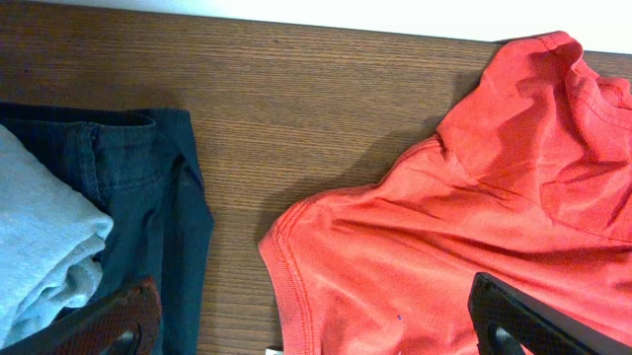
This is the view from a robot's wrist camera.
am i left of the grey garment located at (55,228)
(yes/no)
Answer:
No.
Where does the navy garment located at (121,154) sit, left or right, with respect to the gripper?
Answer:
Left.
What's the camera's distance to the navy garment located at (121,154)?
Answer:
0.188 m.
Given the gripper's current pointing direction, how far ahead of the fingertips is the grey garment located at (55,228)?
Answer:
0.058 m.
